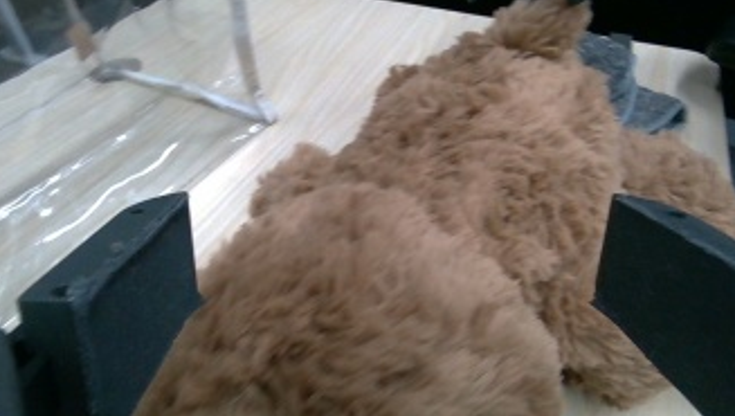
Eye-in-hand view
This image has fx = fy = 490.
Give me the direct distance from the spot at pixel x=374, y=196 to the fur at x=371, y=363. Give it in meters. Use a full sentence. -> As the crow flies, the spot at pixel x=374, y=196 to the fur at x=371, y=363 is 0.056 m.
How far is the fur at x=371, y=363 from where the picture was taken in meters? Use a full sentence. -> The z-distance from the camera to the fur at x=371, y=363 is 0.111 m.
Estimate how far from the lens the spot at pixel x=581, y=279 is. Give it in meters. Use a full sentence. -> The spot at pixel x=581, y=279 has a depth from the camera of 0.182 m.
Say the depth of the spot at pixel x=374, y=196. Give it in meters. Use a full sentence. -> The image puts the spot at pixel x=374, y=196 at a depth of 0.153 m.
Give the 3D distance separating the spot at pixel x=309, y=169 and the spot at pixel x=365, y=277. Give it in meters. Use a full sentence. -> Going straight from the spot at pixel x=309, y=169 to the spot at pixel x=365, y=277 covers 0.112 m.
